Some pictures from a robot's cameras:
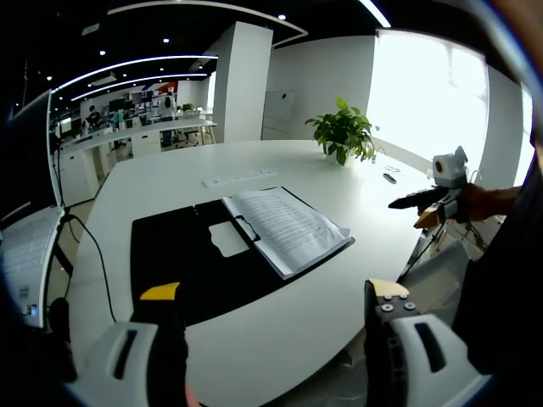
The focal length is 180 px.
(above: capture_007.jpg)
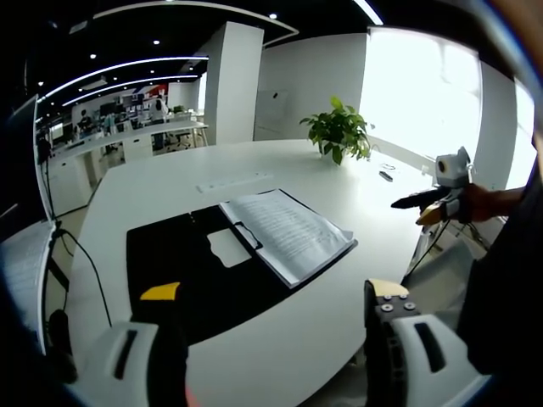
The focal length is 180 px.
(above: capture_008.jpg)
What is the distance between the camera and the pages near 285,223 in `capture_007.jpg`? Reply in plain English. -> It's roughly 0.42 m from the lens.
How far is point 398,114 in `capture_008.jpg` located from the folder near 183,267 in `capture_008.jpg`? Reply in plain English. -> Close to 2.68 m.
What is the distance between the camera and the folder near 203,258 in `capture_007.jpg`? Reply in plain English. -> 0.32 m.
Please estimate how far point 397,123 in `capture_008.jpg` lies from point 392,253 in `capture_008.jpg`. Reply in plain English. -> They're about 2.31 m apart.
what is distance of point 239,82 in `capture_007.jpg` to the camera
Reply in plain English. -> Approximately 2.36 m.
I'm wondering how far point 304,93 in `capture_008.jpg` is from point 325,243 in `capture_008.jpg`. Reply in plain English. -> I'd say 3.06 m.
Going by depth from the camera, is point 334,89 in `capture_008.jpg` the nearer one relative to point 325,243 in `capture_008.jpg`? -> No
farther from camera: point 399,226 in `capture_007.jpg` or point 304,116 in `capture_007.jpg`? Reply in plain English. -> point 304,116 in `capture_007.jpg`
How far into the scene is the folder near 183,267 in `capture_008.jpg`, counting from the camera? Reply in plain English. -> Around 0.29 m.
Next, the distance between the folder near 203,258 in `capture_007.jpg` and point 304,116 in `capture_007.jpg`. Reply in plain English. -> roughly 3.18 m
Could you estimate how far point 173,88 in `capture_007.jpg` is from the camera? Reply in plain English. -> It's 5.04 m away.
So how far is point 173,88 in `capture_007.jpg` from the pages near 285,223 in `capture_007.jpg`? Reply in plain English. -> Around 7.57 m.
